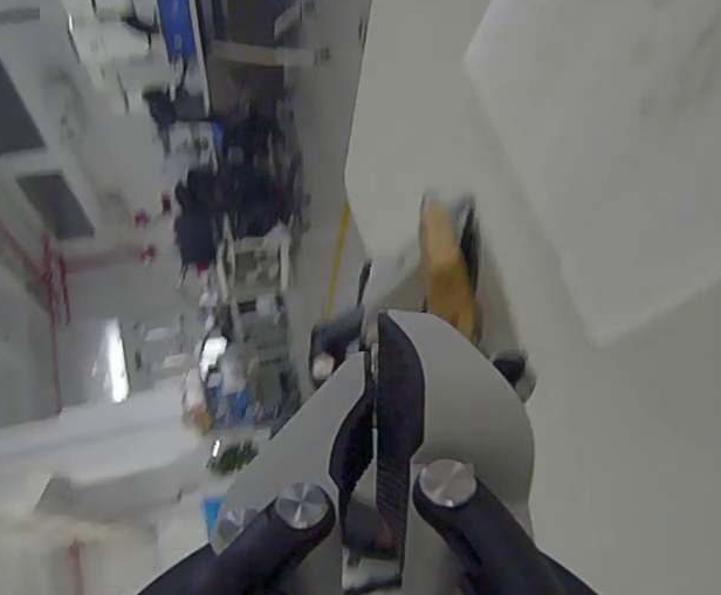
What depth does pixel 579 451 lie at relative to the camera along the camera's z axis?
336mm

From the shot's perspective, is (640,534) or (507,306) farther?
(507,306)

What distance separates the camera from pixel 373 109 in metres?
0.558

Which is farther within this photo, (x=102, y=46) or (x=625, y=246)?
(x=102, y=46)

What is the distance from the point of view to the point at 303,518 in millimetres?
81

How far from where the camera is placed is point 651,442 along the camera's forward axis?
0.276 m

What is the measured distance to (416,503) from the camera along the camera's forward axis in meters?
0.085

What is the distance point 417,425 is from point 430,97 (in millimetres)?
385

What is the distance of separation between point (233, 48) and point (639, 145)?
336.9 centimetres

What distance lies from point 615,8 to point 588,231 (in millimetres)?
98

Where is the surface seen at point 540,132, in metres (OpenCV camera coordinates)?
(0.098, -0.090, 0.311)

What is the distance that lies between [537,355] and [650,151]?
0.154m

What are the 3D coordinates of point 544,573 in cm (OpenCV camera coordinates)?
(2.5, 3.6, 7.2)

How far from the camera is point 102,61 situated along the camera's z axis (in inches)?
168.94

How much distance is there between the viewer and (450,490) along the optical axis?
0.274ft

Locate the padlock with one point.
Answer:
(443, 273)

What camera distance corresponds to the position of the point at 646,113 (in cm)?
23.9

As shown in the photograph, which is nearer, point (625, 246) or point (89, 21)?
point (625, 246)
